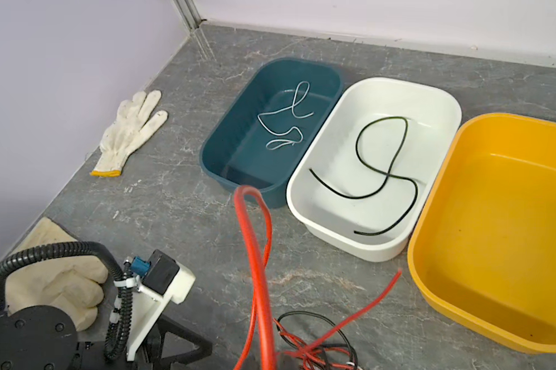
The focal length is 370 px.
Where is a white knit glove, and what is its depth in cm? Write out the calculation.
Pixel: (131, 130)
Endpoints: (90, 174), (160, 92)
Span in pixels = √((160 - 90)² + (174 - 92)²) = 108 px
True span ≈ 21.3 cm
Distance from the camera = focal length × true span / span in pixels = 370 × 21.3 / 108 = 73.0 cm
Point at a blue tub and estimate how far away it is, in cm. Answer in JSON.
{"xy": [239, 160], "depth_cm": 63.0}
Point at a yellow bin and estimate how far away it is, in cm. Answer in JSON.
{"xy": [517, 230], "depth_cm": 43.8}
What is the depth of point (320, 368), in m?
0.42
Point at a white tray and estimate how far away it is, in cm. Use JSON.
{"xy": [332, 216], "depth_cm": 52.2}
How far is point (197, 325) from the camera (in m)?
0.50
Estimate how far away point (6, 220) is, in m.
0.72
